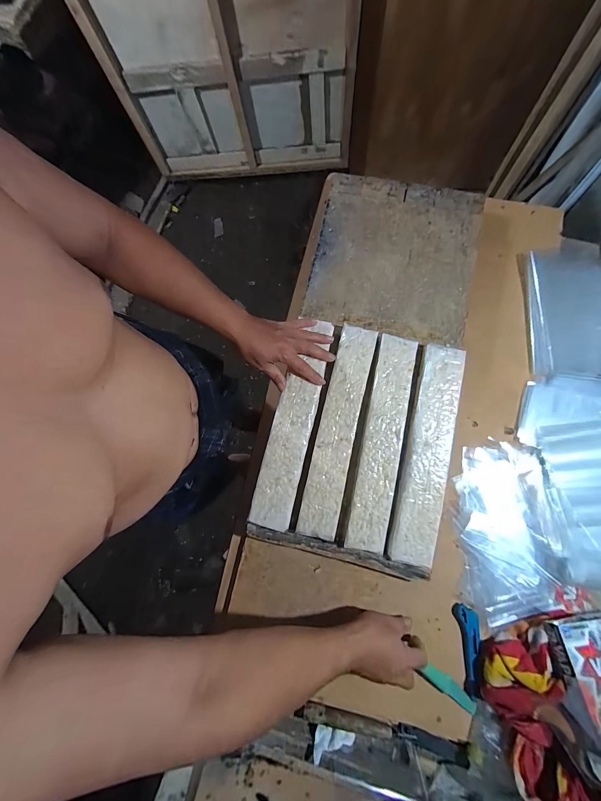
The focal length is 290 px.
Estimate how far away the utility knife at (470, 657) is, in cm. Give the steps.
Edges: (460, 602), (475, 698)
Real size across the line of sight ≈ 16.1 cm
Size in the image = √((475 − 460)² + (698 − 602)²) = 97 px
Depth = focal length × real size / size in the image = 290 × 16.1 / 97 = 48.1 cm
